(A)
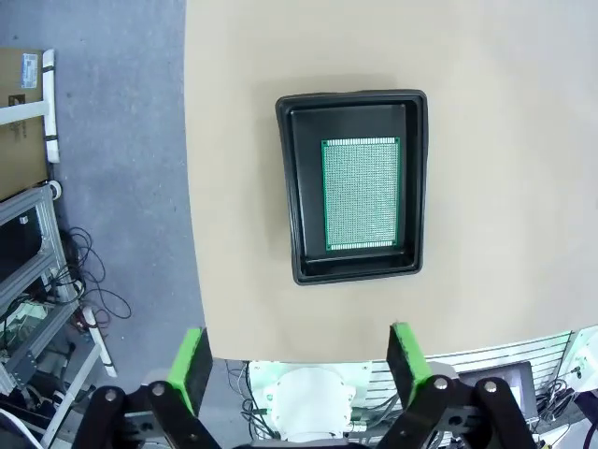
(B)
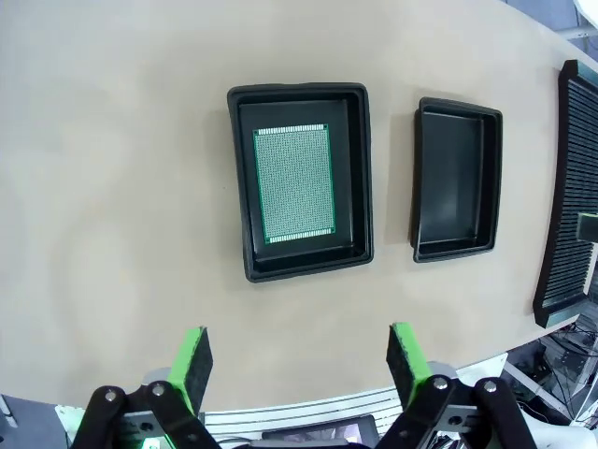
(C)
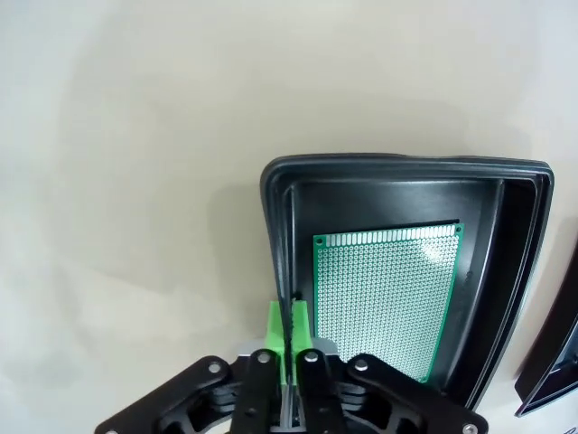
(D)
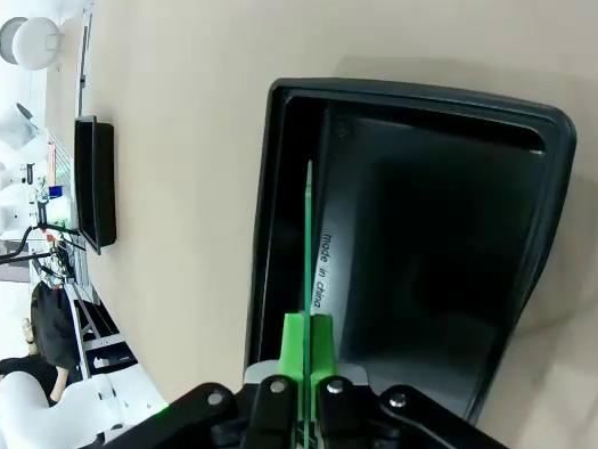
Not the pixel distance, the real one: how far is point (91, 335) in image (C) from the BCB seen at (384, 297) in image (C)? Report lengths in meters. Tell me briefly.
Around 0.172 metres.
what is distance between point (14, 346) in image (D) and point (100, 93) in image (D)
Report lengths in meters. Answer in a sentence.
It's about 2.889 metres.
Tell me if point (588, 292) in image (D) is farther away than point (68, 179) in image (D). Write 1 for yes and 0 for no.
0
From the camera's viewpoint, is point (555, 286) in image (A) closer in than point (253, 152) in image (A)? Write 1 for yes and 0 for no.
0
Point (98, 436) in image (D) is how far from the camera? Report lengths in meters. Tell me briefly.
Looks like 0.638 metres.
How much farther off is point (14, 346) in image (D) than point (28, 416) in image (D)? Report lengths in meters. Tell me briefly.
By about 1.890 metres.
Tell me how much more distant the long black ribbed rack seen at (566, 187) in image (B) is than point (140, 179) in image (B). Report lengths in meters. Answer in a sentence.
Depth difference is 0.133 metres.
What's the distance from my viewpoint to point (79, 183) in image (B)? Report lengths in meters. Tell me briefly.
Around 0.293 metres.
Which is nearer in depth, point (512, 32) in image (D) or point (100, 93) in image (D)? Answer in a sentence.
That's point (512, 32) in image (D).
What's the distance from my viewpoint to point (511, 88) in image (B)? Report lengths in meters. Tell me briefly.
Around 0.393 metres.
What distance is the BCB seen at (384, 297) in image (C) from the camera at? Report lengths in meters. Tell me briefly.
Looks like 0.157 metres.
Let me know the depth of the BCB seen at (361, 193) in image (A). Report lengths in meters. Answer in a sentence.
I'd estimate 0.346 metres.
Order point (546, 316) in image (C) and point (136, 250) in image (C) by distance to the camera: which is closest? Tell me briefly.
Point (136, 250) in image (C).
